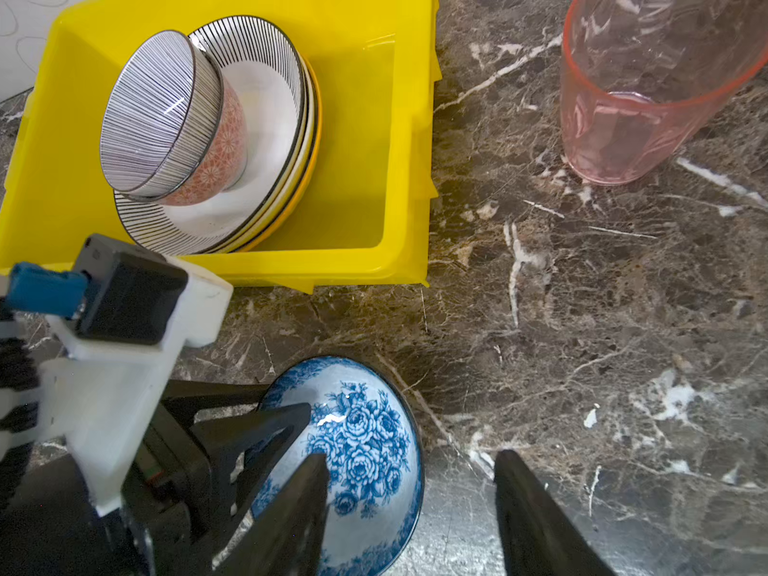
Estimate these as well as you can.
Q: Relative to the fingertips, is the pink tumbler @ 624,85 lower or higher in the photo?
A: Higher
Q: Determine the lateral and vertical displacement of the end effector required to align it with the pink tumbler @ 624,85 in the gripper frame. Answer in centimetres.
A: Right by 15.3 centimetres, up by 10.3 centimetres
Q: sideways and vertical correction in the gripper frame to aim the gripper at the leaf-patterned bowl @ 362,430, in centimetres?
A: Left by 3.3 centimetres, down by 10.4 centimetres
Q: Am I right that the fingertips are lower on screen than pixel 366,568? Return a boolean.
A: False
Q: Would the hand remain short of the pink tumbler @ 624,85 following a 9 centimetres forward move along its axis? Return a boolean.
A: True
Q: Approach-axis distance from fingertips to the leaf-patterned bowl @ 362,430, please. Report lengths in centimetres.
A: 10.2 centimetres
